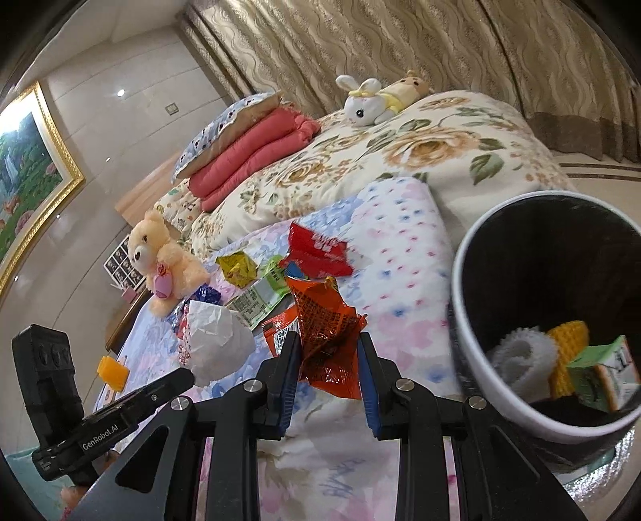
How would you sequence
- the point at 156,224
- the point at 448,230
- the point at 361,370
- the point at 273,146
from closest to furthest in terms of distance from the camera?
the point at 361,370 → the point at 448,230 → the point at 156,224 → the point at 273,146

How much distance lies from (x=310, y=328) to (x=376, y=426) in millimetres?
57

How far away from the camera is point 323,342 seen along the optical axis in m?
0.113

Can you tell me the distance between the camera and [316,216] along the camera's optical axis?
41.8 centimetres

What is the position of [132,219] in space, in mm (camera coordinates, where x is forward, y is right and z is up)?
(1005, -1047, 302)

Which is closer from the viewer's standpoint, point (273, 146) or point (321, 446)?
point (321, 446)

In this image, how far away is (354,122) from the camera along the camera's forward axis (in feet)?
2.224

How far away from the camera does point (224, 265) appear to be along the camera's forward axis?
0.358m

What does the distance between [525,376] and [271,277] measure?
294 millimetres

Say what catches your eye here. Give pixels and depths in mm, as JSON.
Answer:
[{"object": "orange snack wrapper", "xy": [324, 332], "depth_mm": 113}, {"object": "black liner", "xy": [517, 287], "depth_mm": 195}]

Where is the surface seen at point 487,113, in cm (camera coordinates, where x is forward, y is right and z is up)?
(39.3, 37.9, 38.0)

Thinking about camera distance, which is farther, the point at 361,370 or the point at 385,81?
the point at 385,81

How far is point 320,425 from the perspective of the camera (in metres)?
0.159

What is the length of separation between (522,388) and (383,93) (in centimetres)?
85.0

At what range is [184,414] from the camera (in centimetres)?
5.9

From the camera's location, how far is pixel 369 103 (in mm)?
612

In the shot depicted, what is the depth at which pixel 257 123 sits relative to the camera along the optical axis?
0.794 m

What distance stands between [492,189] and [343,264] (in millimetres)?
260
